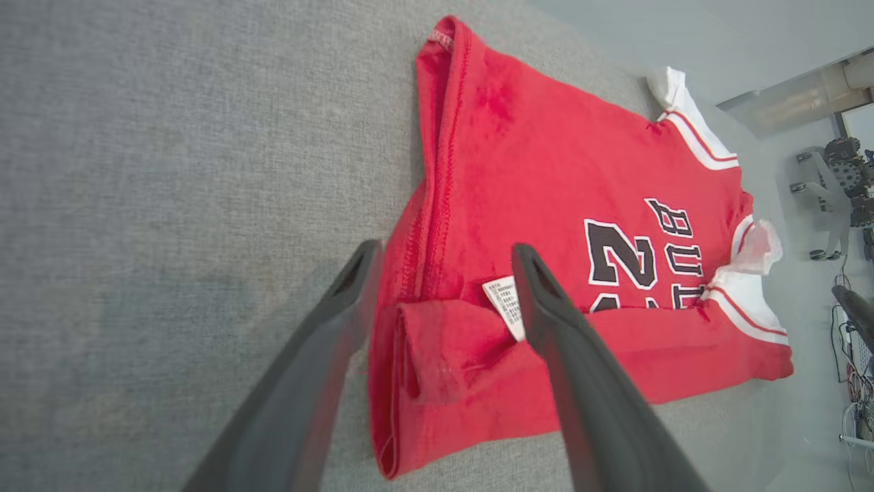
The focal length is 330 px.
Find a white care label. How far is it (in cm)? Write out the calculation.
Position in the image: (499, 289)
Edges: (497, 278), (510, 332)
Size in the image = √((510 - 497)² + (332 - 278)²) = 56 px
Physical size ≈ 2.5 cm
Distance = focal length · physical size / size in the image = 330 · 2.5 / 56 = 14.7 cm
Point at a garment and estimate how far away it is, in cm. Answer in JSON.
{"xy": [578, 180], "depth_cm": 21.9}
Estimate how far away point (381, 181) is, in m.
0.154
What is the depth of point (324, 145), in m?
0.144
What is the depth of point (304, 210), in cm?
13.6
